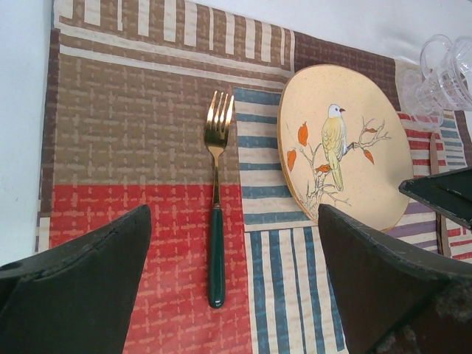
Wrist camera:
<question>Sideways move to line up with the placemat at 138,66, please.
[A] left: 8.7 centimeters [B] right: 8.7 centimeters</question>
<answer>A</answer>
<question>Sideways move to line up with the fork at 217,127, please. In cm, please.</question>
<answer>Left: 1.7 centimeters</answer>
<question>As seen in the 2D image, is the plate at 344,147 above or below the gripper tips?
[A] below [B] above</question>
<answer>B</answer>
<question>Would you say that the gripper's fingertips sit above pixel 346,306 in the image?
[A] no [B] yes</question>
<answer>B</answer>
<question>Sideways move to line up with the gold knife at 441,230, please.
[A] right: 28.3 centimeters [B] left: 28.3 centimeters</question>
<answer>A</answer>
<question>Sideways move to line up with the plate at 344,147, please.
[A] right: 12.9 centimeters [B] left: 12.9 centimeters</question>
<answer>A</answer>
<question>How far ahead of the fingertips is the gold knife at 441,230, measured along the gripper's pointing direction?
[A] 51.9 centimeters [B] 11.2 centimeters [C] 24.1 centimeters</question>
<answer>B</answer>
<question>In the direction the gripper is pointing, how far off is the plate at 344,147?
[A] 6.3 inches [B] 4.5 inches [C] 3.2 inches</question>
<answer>A</answer>
